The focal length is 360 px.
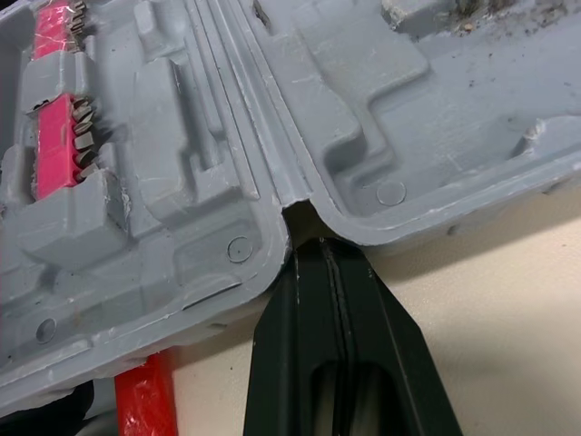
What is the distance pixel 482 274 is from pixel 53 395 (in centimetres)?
11.6

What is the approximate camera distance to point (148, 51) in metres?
0.153

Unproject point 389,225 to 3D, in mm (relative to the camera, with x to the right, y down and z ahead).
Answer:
(23, 1, 81)

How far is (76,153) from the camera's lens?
12.8cm

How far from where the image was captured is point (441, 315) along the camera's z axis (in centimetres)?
8.8

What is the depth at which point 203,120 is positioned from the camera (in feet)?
0.400

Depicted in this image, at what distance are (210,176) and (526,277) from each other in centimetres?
9.2

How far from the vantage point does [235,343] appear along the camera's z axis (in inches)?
3.94

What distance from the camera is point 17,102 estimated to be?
0.543ft

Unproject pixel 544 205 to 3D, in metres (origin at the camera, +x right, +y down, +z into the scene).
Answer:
(0.067, -0.004, 0.091)

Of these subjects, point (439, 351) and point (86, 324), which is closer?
point (439, 351)

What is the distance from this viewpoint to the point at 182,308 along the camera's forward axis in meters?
0.085

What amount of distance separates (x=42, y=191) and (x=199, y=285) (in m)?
0.078

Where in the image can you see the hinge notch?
[295, 213]

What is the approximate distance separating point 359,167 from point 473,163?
0.030 meters

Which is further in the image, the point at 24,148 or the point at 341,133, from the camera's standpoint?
the point at 24,148

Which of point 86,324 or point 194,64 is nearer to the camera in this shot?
point 86,324

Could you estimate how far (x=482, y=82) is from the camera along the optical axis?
10.6 cm
